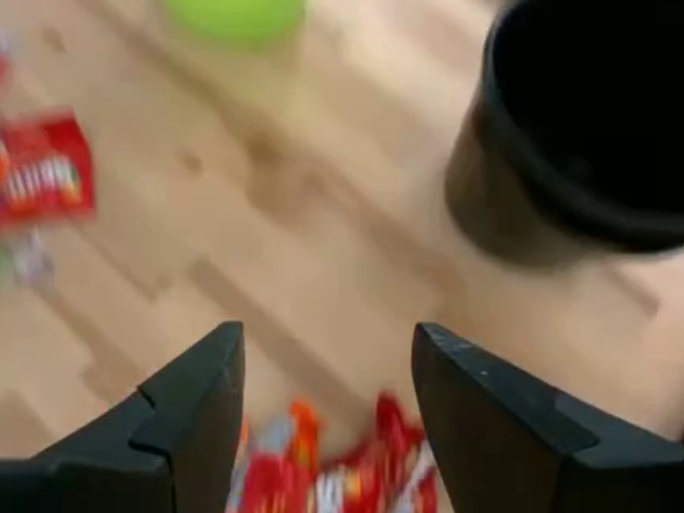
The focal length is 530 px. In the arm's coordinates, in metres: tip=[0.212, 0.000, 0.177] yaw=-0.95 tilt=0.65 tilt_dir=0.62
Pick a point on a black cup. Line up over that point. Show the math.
Black cup: at (626, 139)
Spot straight below the gripper: (310, 395)
Offset right in the image ≈ 0.204 m
Offset up in the image ≈ 0.159 m
Image right, in the arm's axes = (cos(yaw), sin(yaw)) = (cos(-0.95), sin(-0.95)) = (0.582, -0.813)
Image up, in the arm's axes = (-sin(yaw), cos(yaw)) = (0.813, 0.582)
Move = offset right × image right + offset up × image up = 0.204 × (0.582, -0.813) + 0.159 × (0.813, 0.582) = (0.248, -0.073) m
New position = tip + move = (0.212, 0.000) + (0.248, -0.073) = (0.460, -0.073) m
Length of the move = √(0.248² + (-0.073)²) = 0.259 m
Lined up before moving (within 0.02 m)? 0.259 ≥ 0.02, so no
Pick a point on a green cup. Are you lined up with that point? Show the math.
Green cup: at (242, 8)
Spot straight below the gripper: (310, 395)
Offset right in the image ≈ -0.044 m
Offset up in the image ≈ 0.245 m
Image right, in the arm's axes = (cos(yaw), sin(yaw)) = (cos(-0.95), sin(-0.95)) = (0.582, -0.813)
Image up, in the arm's axes = (-sin(yaw), cos(yaw)) = (0.813, 0.582)
Move = offset right × image right + offset up × image up = -0.044 × (0.582, -0.813) + 0.245 × (0.813, 0.582) = (0.174, 0.178) m
New position = tip + move = (0.212, 0.000) + (0.174, 0.178) = (0.386, 0.178) m
Length of the move = √(0.174² + 0.178²) = 0.249 m
Lined up (within 0.02 m)? 0.249 ≥ 0.02, so no
